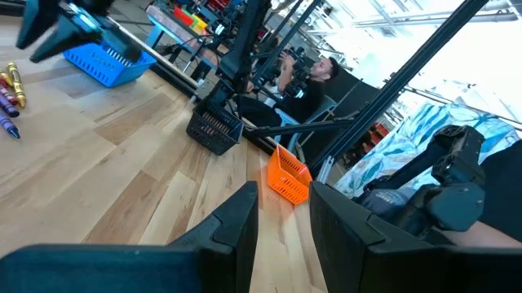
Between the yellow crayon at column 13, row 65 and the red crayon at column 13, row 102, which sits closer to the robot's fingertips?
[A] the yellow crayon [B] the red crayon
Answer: B
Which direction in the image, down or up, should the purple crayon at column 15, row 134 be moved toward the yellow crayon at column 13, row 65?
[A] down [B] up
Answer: B
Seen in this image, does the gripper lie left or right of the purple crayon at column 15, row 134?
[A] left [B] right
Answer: B
